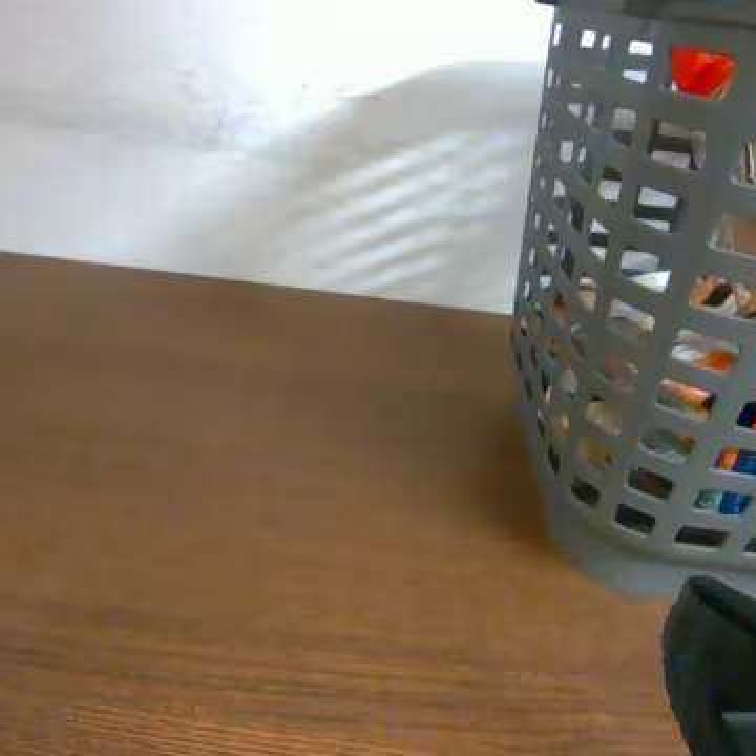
Would the gripper have to move left or right to meet the container located at (x=586, y=400)? Answer in JSON.
Answer: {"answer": "right"}
Would moving the gripper 0.1 metres in its pointing direction leave it still before the container located at (x=586, y=400)? Answer in JSON.
Answer: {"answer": true}
